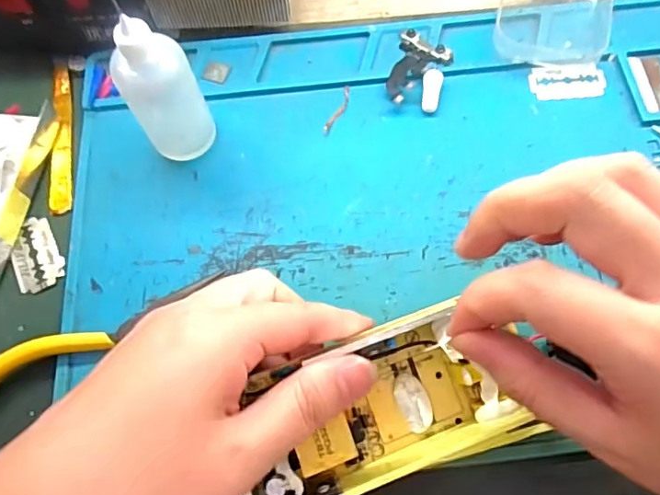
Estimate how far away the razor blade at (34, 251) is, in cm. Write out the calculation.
Endpoints: (36, 217), (36, 294)
Real size ≈ 3.9 cm
Size in the image = 294 − 217 = 77 px
Focal length ≈ 540 px
Depth = focal length × real size / size in the image = 540 × 3.9 / 77 = 27.4 cm
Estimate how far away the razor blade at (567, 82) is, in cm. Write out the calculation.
Endpoints: (528, 83), (605, 79)
Real size ≈ 4.4 cm
Size in the image = √((605 − 528)² + (83 − 79)²) = 77 px
Depth = focal length × real size / size in the image = 540 × 4.4 / 77 = 30.9 cm
